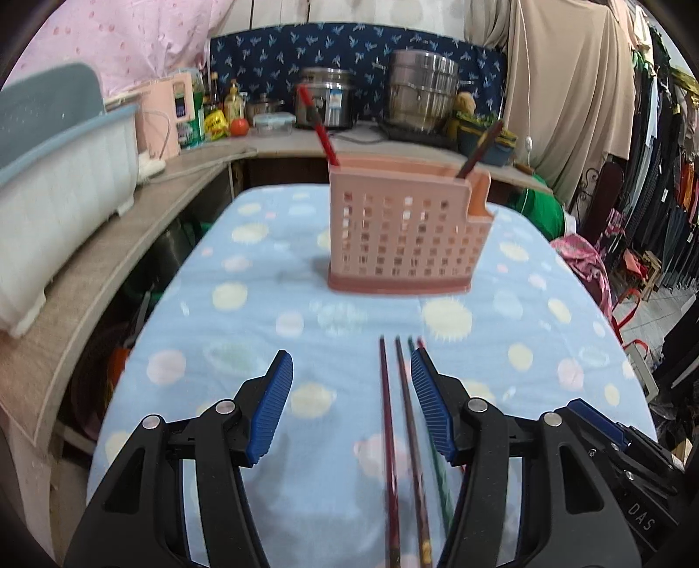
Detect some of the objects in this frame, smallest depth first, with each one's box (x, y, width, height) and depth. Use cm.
1. chopstick: [298, 84, 41, 82], 20.8 cm
2. chopstick: [455, 120, 49, 59], 21.4 cm
3. pink plastic basket: [328, 154, 165, 140], 26.0 cm
4. pink electric appliance: [130, 72, 65, 88], 46.1 cm
5. silver steamer pot: [384, 50, 75, 83], 72.2 cm
6. clear plastic container: [253, 112, 43, 24], 79.1 cm
7. silver steamer pot: [295, 67, 60, 62], 79.6 cm
8. red tomato: [230, 118, 19, 18], 80.4 cm
9. green bag: [507, 188, 58, 54], 89.2 cm

